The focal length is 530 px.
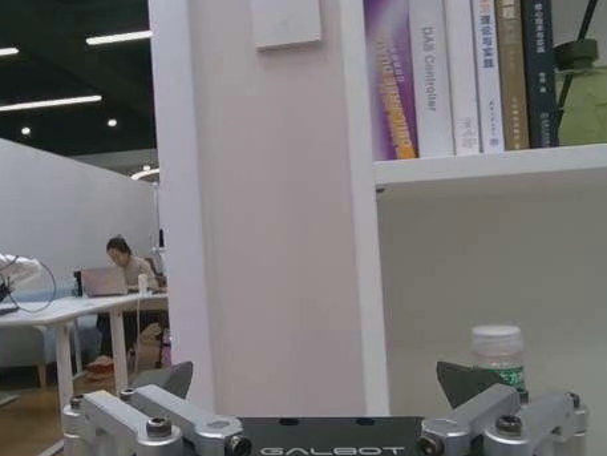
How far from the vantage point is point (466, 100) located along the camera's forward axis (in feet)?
1.514

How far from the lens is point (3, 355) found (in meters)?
3.709

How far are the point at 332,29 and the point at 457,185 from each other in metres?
0.306

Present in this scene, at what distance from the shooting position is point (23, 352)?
12.125 ft

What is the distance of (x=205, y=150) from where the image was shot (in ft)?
2.233

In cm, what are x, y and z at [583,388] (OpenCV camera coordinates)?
(33.6, 19.3, 62.4)

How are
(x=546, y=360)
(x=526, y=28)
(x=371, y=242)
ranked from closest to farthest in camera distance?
(x=371, y=242) → (x=526, y=28) → (x=546, y=360)

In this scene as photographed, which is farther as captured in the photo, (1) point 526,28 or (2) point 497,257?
(2) point 497,257

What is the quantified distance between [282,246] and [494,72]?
32.4cm

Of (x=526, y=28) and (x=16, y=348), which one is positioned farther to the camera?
(x=16, y=348)

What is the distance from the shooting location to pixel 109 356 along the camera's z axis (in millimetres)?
4136

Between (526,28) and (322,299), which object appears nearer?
(526,28)

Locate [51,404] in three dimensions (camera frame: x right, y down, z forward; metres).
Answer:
(-1.698, 1.188, 3.392)

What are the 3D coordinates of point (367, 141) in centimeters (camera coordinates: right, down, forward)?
(5.0, -6.7, 41.5)

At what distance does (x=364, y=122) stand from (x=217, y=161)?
1.009ft

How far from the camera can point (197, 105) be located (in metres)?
0.683

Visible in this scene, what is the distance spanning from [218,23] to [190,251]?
0.976 feet

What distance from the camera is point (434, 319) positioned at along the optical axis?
0.640m

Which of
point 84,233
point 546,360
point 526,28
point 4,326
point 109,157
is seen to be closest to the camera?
point 526,28

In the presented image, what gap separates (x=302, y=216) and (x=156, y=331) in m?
4.381

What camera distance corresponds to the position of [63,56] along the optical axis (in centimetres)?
585.6

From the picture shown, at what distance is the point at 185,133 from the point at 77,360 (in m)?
3.881

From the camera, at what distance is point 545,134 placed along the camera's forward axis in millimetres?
454
